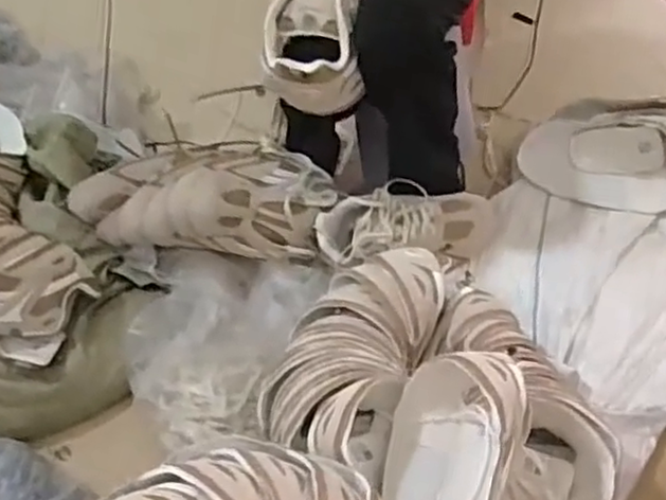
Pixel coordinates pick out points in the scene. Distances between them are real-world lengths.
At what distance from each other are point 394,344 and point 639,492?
0.37 meters

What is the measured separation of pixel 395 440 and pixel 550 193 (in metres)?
0.57

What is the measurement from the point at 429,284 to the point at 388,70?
41.2 centimetres

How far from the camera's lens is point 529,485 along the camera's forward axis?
2.270ft

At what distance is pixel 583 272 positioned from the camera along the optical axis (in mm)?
1025

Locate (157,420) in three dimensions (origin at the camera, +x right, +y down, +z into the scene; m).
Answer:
(-0.225, 0.225, 0.953)

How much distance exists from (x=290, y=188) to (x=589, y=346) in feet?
1.65

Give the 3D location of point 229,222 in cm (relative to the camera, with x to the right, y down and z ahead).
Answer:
(-14.9, -3.5, 111.5)

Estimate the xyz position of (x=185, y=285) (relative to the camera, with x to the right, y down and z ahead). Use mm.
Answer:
(-219, 60, 1135)

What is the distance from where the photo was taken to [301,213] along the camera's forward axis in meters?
1.13

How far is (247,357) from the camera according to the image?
40.72 inches

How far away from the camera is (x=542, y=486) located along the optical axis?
693 mm

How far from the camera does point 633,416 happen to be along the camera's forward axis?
35.40 inches

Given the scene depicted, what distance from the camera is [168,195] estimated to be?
109.9cm

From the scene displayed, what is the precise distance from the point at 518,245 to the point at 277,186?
1.237 feet

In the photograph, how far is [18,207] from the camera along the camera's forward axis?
1.21 metres

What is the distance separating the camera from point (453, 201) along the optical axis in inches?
43.93

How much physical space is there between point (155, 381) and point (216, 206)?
272 mm
